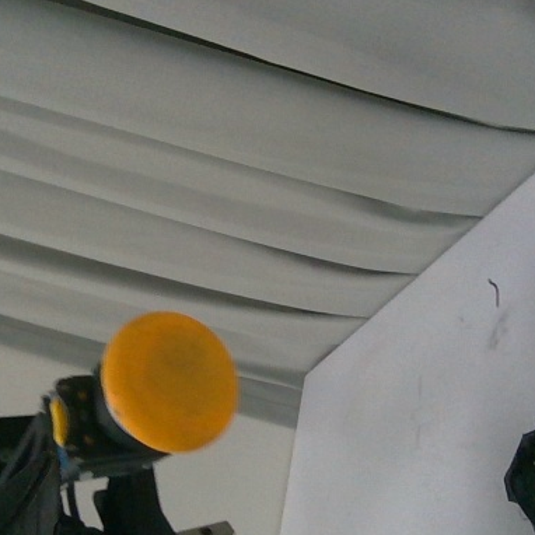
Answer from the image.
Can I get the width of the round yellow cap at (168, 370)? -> 3.7 centimetres.
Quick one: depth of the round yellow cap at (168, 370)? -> 15.2 centimetres.
